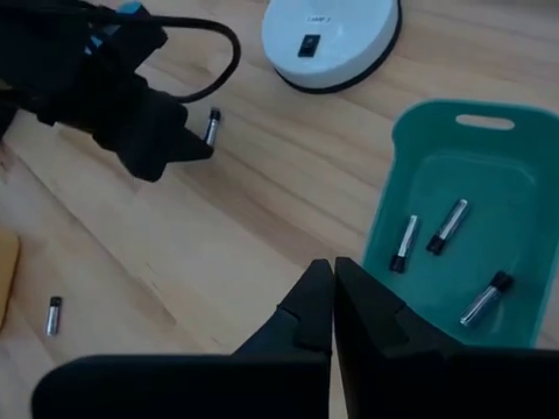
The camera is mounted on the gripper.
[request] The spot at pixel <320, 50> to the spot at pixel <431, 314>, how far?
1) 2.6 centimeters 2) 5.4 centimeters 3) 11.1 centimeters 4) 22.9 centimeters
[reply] 4)
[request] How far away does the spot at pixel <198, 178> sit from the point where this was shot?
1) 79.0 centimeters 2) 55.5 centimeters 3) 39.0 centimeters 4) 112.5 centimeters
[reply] 3)
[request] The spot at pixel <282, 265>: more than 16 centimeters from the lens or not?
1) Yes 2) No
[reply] 1)
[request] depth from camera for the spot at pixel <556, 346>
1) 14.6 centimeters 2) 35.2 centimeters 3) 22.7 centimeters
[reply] 3)
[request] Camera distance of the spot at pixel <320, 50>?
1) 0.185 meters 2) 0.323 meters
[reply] 2)
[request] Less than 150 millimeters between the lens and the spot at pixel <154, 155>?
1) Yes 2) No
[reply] 2)
